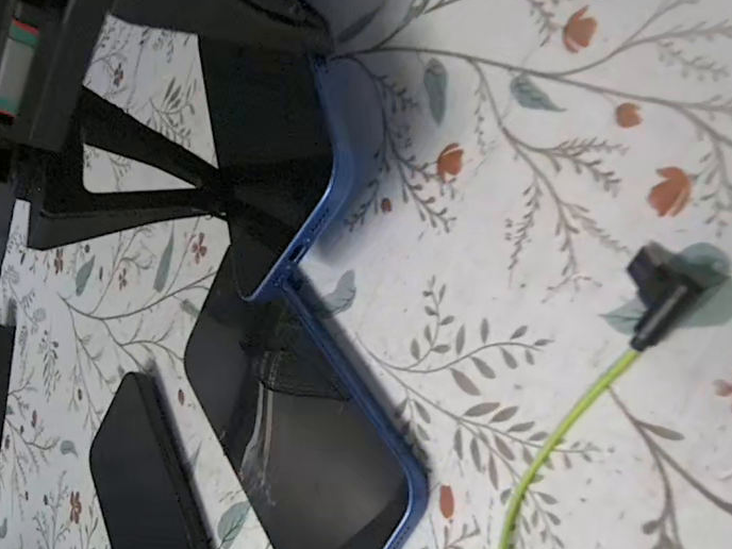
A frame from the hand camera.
[request] Estimate depth: the surface at (353, 464).
[reply] It's about 9.3 inches away.
[request] What's the front-to-back distance from the surface at (575, 279) to the surface at (448, 263), relative to the camera?
[reply] 1.4 inches behind.
[request] Of the surface at (260, 217) and the surface at (118, 288), which is a longer way from the camera?
[reply] It's the surface at (118, 288).
